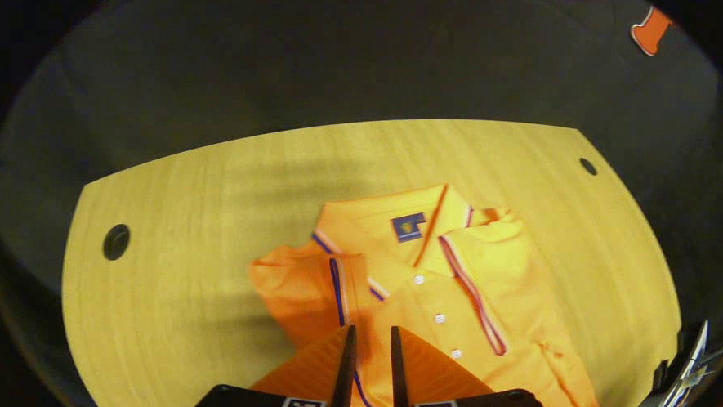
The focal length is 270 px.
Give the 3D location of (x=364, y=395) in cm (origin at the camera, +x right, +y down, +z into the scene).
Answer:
(0.0, 16.8, 15.0)

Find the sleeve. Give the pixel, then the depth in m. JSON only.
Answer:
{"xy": [298, 297], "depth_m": 0.206}

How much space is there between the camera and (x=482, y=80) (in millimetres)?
360

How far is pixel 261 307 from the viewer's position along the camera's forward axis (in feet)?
0.667

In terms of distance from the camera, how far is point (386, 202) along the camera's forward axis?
0.906ft

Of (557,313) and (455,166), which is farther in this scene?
(455,166)

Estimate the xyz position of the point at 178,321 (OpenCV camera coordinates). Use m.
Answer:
(-0.180, 0.122, 0.181)

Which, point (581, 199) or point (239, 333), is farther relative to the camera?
point (581, 199)

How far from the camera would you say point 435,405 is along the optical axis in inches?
2.26

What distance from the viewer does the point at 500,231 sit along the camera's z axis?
10.08 inches

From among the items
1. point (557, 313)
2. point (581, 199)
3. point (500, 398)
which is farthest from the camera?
point (581, 199)

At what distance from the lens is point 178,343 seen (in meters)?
0.167

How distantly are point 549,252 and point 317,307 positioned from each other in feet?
0.923

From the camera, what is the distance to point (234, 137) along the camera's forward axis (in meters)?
0.356

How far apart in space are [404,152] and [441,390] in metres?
0.319

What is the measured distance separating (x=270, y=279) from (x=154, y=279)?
0.141 m

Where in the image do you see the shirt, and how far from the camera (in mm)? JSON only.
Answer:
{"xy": [457, 310], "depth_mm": 207}

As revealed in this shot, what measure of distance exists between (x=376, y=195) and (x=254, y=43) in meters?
0.259

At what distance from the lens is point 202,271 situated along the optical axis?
218 mm
